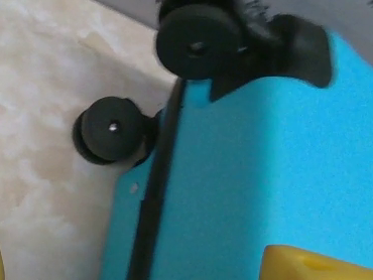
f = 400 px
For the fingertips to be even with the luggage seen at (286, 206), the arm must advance 0.081 metres.
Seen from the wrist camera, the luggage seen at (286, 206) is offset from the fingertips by 0.074 metres to the right.
